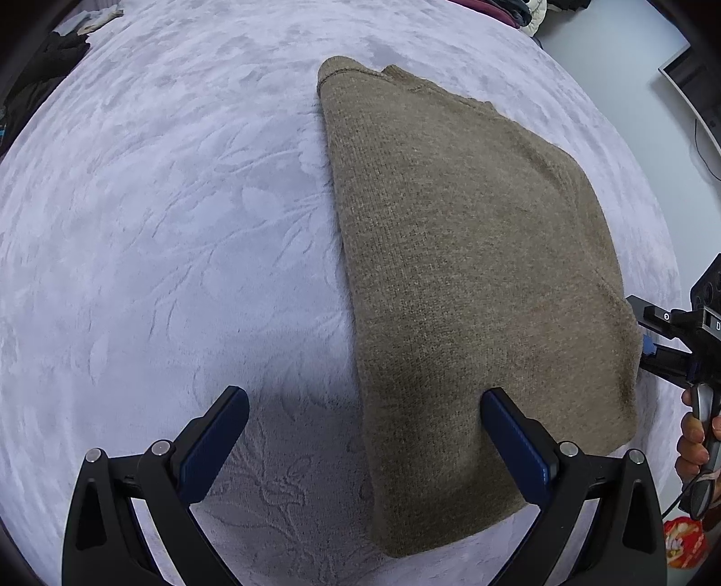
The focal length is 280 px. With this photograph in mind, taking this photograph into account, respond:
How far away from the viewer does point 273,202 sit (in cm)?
14.2

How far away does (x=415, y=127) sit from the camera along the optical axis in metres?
0.124

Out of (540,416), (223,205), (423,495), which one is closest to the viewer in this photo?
(423,495)

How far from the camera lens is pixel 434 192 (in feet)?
0.365

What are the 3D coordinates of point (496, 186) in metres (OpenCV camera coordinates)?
(0.072, -0.057, 0.128)

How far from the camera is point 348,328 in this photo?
132 mm

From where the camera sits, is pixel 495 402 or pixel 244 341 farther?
pixel 244 341

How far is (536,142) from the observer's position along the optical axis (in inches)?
6.43

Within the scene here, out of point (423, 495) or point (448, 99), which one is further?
point (448, 99)

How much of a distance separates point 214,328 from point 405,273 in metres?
0.092

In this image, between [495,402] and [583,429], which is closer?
[495,402]

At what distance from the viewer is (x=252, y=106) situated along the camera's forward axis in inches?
6.21

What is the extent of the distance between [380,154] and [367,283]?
0.194 ft

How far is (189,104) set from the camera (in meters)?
0.151

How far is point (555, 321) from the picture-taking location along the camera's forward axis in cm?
12.5

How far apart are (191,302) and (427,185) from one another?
12.4cm

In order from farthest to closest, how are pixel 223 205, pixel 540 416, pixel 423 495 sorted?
1. pixel 223 205
2. pixel 540 416
3. pixel 423 495

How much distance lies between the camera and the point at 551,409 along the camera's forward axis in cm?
11.4

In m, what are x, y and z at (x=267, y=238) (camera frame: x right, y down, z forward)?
(-0.048, -0.029, 0.137)

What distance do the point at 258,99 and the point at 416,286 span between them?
0.180m

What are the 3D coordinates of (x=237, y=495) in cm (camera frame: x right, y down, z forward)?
(-6.0, 9.7, 9.9)

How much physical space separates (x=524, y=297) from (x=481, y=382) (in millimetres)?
50

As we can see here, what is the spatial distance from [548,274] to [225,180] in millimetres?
191
